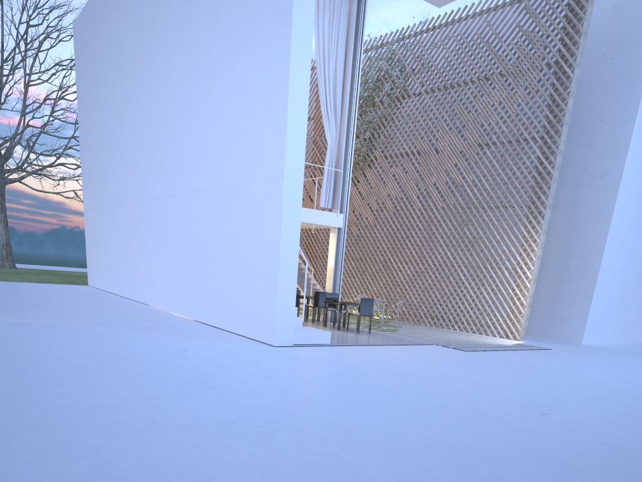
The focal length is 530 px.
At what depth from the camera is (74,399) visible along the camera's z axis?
2.49 m

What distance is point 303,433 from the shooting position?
2.21 m

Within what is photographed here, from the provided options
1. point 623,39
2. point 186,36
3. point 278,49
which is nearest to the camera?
point 278,49

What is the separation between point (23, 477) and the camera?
1.51 metres

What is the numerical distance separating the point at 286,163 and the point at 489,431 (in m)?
3.00

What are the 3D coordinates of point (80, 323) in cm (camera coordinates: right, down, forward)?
(-239, 77, 530)

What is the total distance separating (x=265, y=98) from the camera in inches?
204

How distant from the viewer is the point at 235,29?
573 cm

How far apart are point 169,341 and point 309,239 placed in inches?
248

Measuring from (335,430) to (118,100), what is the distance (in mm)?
7762

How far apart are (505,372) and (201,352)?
2.55m

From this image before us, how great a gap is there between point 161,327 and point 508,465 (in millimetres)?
4283

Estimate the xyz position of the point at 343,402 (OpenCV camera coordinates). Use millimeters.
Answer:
(129, 855, 2864)

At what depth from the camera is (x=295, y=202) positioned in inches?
193

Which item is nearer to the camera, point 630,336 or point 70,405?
point 70,405

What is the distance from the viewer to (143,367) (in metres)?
3.40

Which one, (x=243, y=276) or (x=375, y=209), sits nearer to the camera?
(x=243, y=276)

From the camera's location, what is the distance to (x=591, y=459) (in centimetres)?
216

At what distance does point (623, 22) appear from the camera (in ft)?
26.3

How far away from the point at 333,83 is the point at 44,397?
588cm

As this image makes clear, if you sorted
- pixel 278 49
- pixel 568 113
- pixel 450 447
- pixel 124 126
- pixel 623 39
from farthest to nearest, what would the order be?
pixel 124 126
pixel 623 39
pixel 568 113
pixel 278 49
pixel 450 447

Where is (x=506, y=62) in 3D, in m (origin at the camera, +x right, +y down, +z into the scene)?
(2.35, -2.08, 8.02)

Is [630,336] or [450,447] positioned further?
[630,336]
